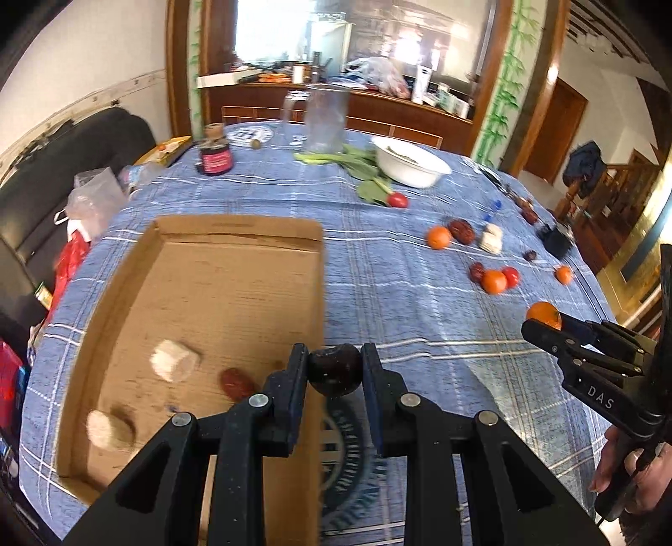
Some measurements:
<question>In this photo, does the cardboard tray at (235,286) lie less than 20 centimeters from the point the shot was taken from?</question>
<answer>No</answer>
<question>In this photo, does the dark date at (335,368) lie less than 7 centimeters from the point the shot was taken from?</question>
<answer>No</answer>
<question>In this photo, does the point at (139,198) lie less than 23 centimeters from the point the shot was taken from?</question>
<answer>No</answer>
<question>In this photo, does the point at (423,331) lie less than 45 centimeters from the point the shot was taken from?</question>
<answer>Yes</answer>
<question>In this photo, does the point at (203,124) lie less than 200 centimeters from the point the shot was taken from?</question>
<answer>Yes</answer>
